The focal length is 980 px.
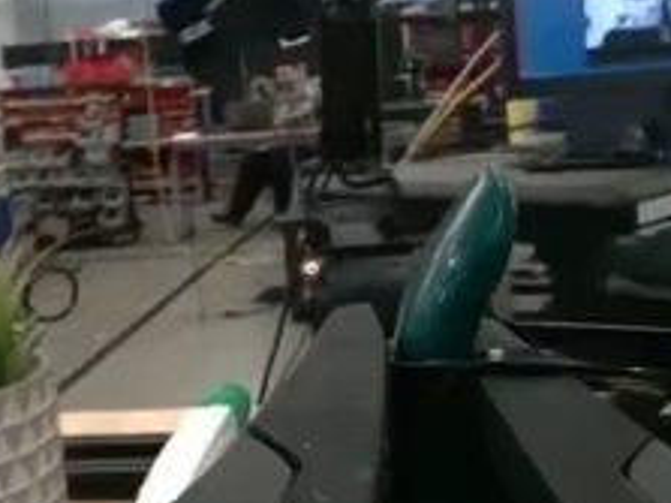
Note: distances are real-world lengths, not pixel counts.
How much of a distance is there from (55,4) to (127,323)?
2.263 m

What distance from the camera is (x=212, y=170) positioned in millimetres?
6021

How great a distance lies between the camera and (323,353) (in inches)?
3.72

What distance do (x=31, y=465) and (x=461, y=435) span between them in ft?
1.545

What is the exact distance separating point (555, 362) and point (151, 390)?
11.836 ft

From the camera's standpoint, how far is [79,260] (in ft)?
18.842

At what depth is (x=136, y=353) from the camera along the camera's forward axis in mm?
4027

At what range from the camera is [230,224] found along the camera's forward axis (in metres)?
6.060

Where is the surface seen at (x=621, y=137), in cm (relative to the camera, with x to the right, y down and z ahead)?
(32.6, -13.2, 110.7)

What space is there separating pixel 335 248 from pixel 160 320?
154.16 inches

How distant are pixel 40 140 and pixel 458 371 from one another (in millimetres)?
5834

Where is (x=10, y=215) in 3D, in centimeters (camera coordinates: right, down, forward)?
(-184.8, -21.2, 552.0)

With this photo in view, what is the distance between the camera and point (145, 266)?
5.492 metres

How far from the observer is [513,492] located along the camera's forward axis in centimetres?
7.8

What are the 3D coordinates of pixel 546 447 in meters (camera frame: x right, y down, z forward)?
(0.016, 0.015, 0.074)

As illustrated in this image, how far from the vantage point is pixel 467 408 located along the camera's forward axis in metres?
0.090

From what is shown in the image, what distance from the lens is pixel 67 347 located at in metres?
4.151
